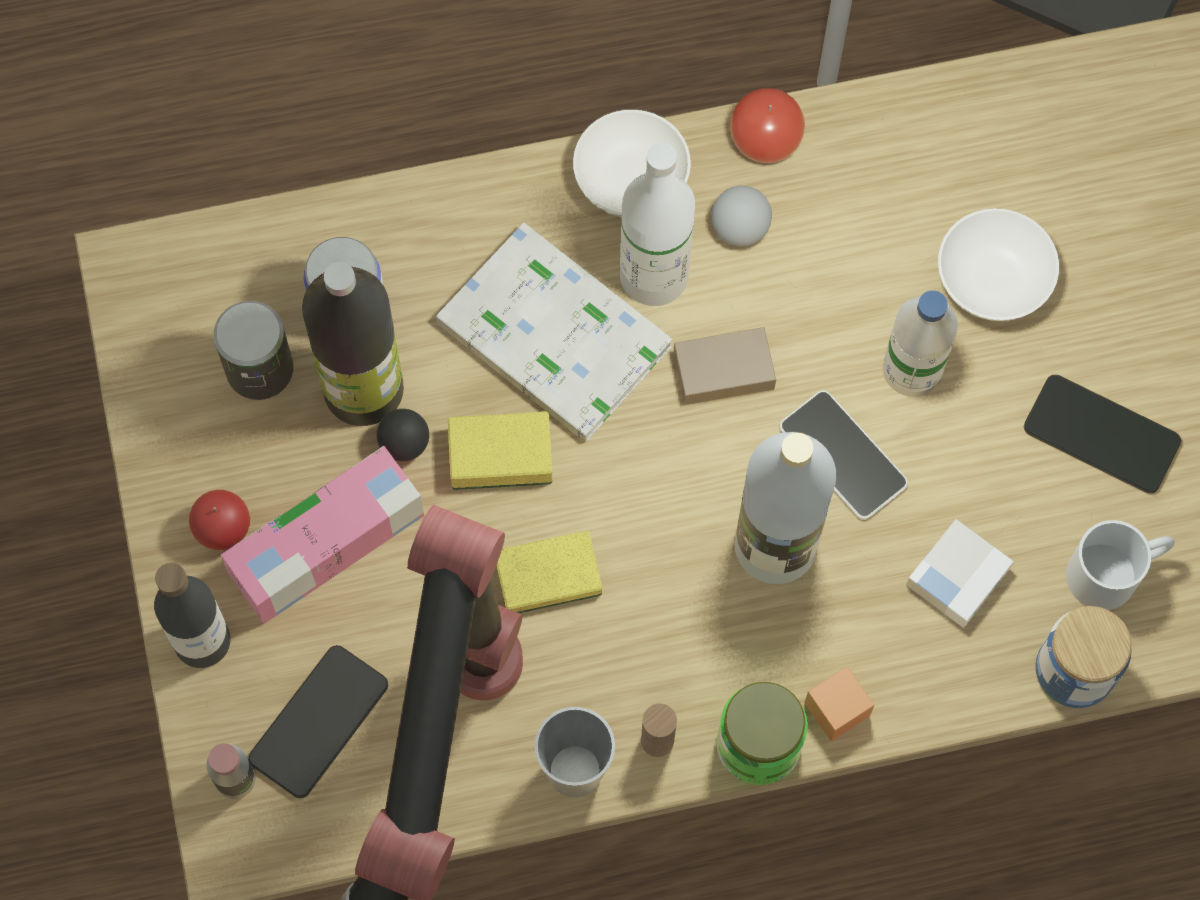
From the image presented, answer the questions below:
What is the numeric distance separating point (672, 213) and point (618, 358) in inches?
8.46

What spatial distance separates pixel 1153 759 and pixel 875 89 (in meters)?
1.031

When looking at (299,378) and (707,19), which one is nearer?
(299,378)

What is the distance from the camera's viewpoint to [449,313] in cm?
294.7

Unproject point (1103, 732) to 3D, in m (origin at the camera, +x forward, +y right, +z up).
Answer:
(3.558, 0.662, -0.371)

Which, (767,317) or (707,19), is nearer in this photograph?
(767,317)

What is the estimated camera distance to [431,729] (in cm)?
235.0

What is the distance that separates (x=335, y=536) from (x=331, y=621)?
0.101 m

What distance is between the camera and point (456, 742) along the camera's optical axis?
2812 mm

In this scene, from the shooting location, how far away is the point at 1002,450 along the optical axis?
2923 mm

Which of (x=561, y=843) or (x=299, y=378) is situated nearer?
(x=299, y=378)

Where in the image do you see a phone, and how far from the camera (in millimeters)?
(318, 721), 2811 millimeters

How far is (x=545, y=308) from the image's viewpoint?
9.678ft

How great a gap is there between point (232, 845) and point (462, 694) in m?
0.282

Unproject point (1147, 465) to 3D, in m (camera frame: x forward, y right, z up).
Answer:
(2.909, 0.589, -0.017)

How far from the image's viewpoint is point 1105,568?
2.875 metres

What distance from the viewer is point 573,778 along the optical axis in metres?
2.796

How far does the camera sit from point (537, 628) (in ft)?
9.362
